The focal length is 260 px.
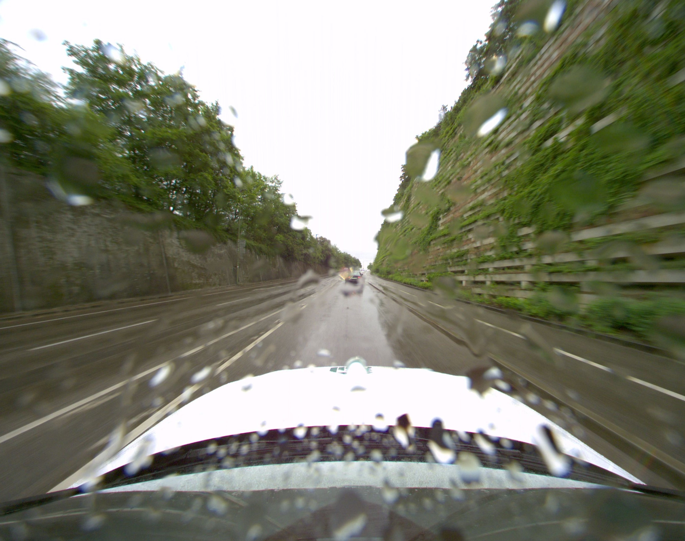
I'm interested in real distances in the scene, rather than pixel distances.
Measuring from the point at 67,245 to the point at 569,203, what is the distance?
17.7 m

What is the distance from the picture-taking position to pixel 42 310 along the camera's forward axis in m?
8.67

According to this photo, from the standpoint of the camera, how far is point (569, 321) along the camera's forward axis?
6.31 meters

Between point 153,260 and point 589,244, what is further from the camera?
point 153,260

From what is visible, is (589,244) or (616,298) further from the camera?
(589,244)

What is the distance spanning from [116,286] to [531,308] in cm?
1602

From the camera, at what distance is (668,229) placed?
546cm

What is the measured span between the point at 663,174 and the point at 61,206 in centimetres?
1860

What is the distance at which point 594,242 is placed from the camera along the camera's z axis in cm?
684

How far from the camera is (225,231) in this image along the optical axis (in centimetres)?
2374

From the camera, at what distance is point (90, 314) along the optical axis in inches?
351

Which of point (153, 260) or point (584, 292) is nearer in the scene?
point (584, 292)

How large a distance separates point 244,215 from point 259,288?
11.2 meters

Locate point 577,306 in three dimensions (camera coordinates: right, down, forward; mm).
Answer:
(6066, 986, 6768)

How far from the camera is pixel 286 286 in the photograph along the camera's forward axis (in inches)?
860

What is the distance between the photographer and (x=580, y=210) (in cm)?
752

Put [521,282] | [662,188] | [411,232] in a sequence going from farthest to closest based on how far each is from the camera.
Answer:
[411,232] > [521,282] > [662,188]

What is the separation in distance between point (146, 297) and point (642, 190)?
18.4 metres

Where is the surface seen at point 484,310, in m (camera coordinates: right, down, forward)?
(4.70, 1.41, 8.76)

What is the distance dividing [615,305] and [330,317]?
6919 mm

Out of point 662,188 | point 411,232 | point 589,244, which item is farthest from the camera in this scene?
point 411,232

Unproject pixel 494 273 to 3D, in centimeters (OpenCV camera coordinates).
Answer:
(642, 21, 1116)

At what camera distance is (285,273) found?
110 feet
